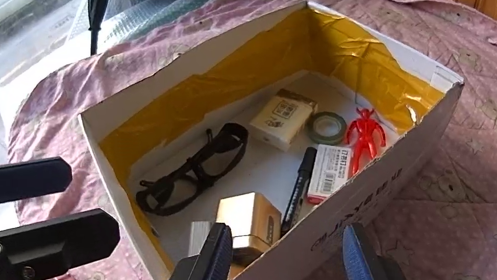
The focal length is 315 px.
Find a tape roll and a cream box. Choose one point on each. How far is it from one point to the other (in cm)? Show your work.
Tape roll: pixel (329, 126), depth ≈ 38.8 cm
Cream box: pixel (283, 115), depth ≈ 37.5 cm
Difference across the image ≈ 5.9 cm
Depth difference = 38.8 - 37.5 = 1.3 cm
Straight-line distance = √(difference across the image² + depth difference²) = √(5.9² + 1.3²) = 6.0 cm
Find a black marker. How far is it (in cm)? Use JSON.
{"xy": [299, 186], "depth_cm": 33.3}
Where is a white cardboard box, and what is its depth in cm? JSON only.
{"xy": [340, 215], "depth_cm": 21.7}
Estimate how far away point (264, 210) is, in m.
0.273
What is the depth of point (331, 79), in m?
0.426
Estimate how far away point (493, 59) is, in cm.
47.2
